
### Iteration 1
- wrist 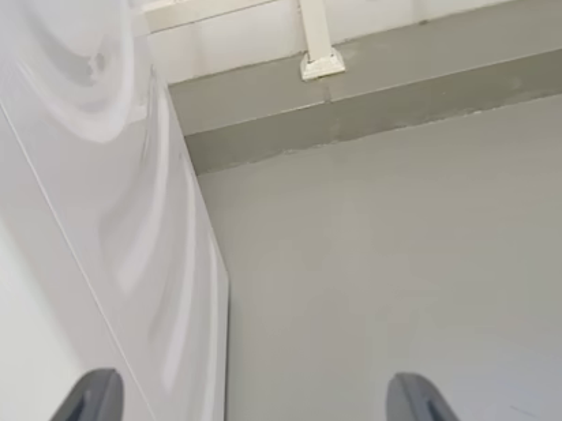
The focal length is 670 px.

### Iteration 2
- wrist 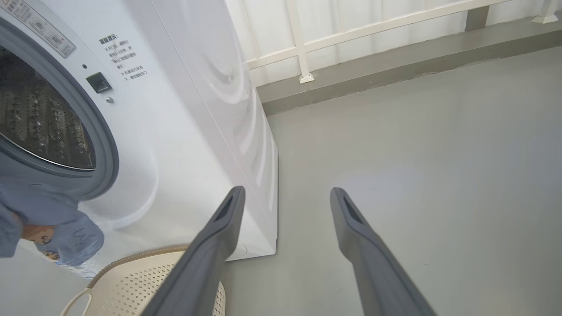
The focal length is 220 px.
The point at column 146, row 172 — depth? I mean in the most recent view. 0.339 m.
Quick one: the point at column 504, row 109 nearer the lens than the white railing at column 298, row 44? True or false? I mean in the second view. True.
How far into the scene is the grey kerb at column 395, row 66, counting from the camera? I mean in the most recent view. 0.927 m.
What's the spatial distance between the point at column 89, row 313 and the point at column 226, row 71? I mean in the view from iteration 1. 0.872 m.
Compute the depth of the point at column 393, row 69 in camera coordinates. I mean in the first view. 1.077 m.
